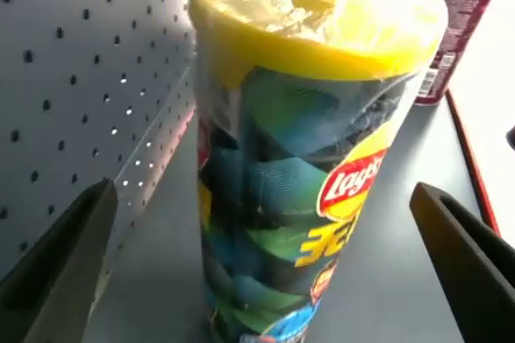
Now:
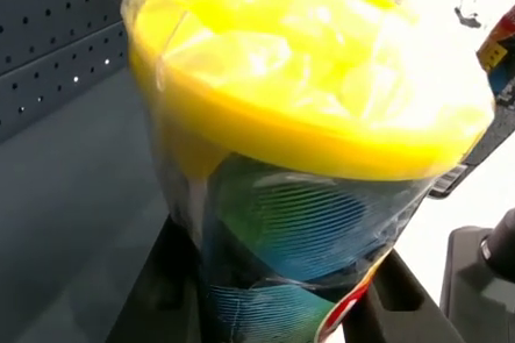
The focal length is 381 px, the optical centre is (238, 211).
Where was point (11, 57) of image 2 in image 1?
[133, 136]
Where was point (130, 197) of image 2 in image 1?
hidden
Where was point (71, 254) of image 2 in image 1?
hidden
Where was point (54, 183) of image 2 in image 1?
hidden
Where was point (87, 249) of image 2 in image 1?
hidden
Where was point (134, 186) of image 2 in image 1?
hidden
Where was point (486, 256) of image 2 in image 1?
out of view
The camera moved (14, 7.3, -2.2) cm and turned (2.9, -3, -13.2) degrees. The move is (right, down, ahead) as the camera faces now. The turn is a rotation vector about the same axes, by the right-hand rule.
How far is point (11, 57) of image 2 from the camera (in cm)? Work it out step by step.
Same point in image 1: (133, 136)
Lens distortion: small
Corrected for the turn = (133, 136) rotated by (-2.9, 3, 13.2) degrees = (172, 137)
Parallax in x = 172 - 11 = 161 px
Pixels from centre = 172 - 238 = -66 px
Depth = (focal length * move right - pixels from centre * move ahead) / parallax = (381 * 14 - (-66) * (-2.2)) / 161 = (5334 - 145.2) / 161 = 5188.8 / 161 = 32.2 cm
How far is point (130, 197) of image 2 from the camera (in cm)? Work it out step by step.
Same point in image 1: hidden, so can't triangulate
Depth ~ 31.3 cm
